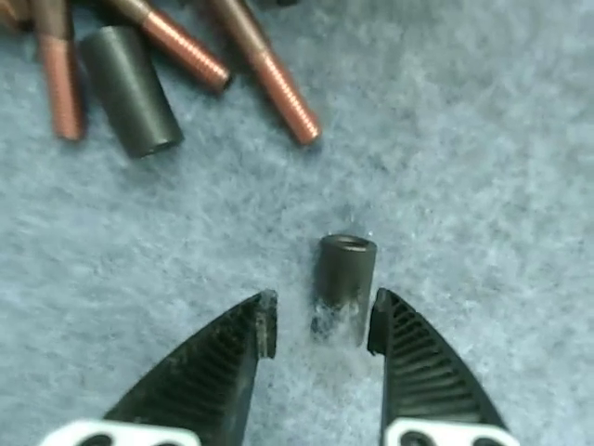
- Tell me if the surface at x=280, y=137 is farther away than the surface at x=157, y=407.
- Yes.
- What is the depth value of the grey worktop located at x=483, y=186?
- The depth is 0.137 m.
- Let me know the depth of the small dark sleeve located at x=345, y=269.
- Approximately 0.127 m.
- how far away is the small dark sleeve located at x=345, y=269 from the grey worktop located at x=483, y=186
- About 0.053 m, straight-line.
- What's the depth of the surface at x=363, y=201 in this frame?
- 0.138 m from the camera.
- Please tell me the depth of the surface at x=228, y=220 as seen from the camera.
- Estimated at 0.139 m.
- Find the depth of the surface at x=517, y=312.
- Maybe 0.145 m.
